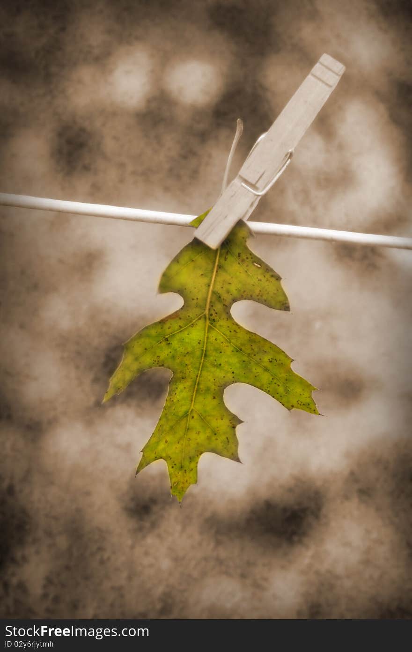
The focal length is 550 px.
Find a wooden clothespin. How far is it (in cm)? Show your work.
Location: (271, 153)
Endpoints: (206, 243), (336, 61)
Size in pixels = √((336 - 206)² + (243 - 61)²) = 224 px
True size ≈ 7.6 cm
Depth = focal length × true size / size in pixels = 550 × 7.6 / 224 = 18.7 cm
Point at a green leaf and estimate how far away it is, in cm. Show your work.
Location: (209, 354)
Endpoints: (178, 499), (239, 223)
Size in pixels = √((239 - 178)² + (499 - 223)²) = 283 px
True size ≈ 10.8 cm
Depth = focal length × true size / size in pixels = 550 × 10.8 / 283 = 21.0 cm
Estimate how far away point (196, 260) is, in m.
0.198
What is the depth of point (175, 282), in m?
0.196
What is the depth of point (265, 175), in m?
0.186
